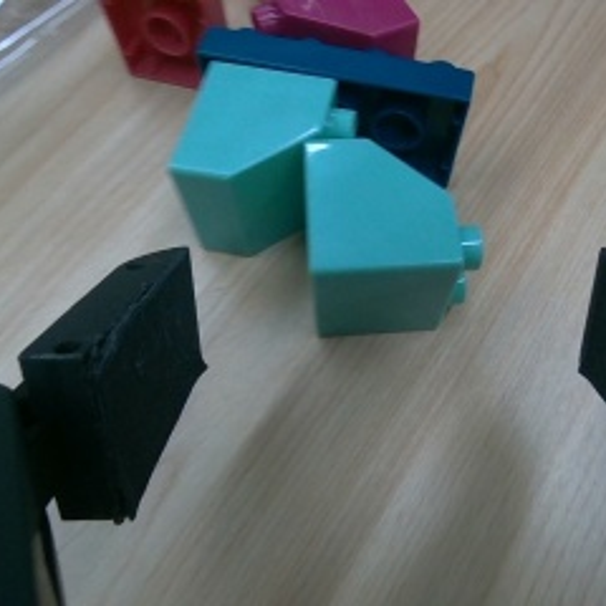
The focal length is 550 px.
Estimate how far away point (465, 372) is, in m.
0.127
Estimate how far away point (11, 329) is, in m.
0.128
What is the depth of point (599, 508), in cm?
11.4
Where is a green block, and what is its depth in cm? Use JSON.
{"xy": [392, 253], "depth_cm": 10.3}
